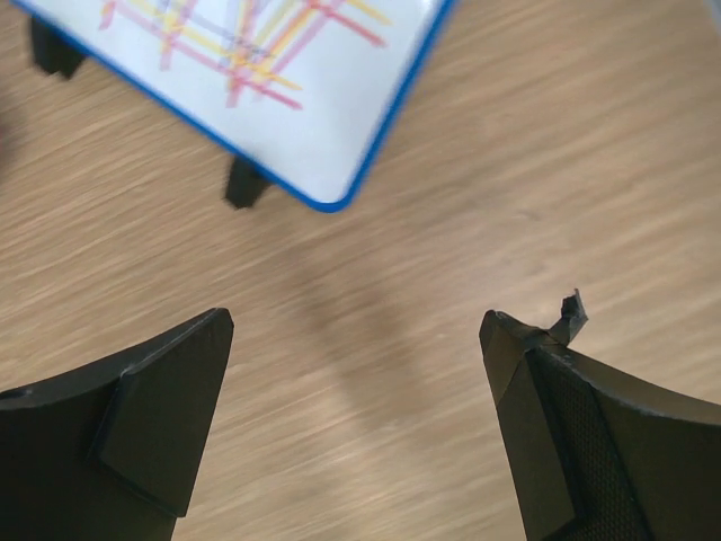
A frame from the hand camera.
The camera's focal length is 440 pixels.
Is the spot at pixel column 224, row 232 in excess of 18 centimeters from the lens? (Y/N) Y
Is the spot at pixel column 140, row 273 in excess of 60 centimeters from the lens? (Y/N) N
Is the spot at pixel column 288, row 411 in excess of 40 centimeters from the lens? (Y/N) N
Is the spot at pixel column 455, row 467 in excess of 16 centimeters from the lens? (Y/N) Y
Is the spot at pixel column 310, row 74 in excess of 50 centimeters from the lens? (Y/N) N
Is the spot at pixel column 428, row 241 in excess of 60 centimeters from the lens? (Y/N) N
